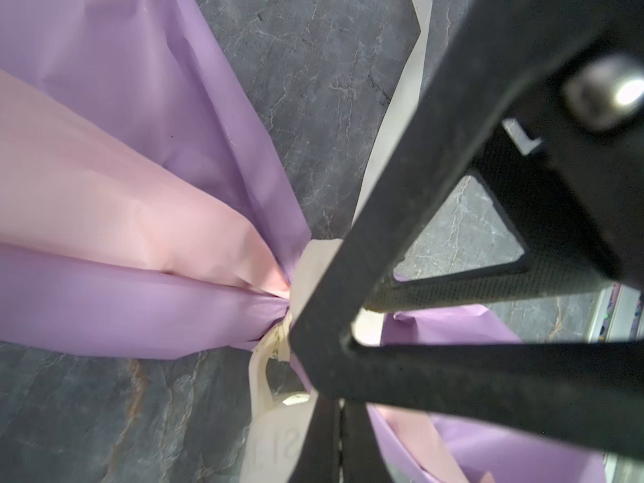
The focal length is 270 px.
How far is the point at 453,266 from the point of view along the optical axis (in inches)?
8.12

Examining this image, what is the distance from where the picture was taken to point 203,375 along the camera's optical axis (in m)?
0.17

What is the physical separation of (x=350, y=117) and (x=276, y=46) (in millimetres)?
75

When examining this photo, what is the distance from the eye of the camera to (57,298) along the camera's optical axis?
109 mm

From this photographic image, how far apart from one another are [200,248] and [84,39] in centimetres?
8.8

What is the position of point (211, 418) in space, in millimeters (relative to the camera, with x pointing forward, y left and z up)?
(164, 64, -97)

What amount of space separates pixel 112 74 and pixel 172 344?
11.2cm

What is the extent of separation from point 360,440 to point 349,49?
0.806 feet

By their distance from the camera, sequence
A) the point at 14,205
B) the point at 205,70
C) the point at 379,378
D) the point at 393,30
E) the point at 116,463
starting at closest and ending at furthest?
the point at 379,378
the point at 14,205
the point at 205,70
the point at 116,463
the point at 393,30

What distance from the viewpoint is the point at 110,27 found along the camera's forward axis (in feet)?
0.38

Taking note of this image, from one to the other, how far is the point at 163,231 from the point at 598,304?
33.5cm

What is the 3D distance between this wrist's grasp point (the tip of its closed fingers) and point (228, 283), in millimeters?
67

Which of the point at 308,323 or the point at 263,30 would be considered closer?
the point at 308,323

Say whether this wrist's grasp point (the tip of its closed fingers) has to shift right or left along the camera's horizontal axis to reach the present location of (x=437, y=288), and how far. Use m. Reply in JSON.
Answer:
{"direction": "right", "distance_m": 0.038}

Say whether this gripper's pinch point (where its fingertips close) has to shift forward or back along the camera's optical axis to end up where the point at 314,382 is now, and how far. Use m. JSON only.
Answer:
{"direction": "back", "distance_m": 0.035}

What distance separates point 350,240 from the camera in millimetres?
49

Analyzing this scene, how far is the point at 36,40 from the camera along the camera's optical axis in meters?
0.10

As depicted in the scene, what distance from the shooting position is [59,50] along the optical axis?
107 millimetres

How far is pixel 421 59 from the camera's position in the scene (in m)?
0.23

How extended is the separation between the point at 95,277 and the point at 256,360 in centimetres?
7.5

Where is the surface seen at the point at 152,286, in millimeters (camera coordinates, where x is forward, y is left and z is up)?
(118, 70, -18)

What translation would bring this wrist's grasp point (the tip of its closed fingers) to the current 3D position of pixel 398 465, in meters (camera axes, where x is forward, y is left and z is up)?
(0.020, -0.029, -0.039)

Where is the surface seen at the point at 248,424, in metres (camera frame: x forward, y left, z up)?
(0.167, 0.044, -0.102)

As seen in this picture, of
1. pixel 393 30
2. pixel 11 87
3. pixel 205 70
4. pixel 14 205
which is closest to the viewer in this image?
pixel 11 87

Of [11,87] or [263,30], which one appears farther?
[263,30]

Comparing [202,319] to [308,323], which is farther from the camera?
[202,319]

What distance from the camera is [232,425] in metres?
0.17
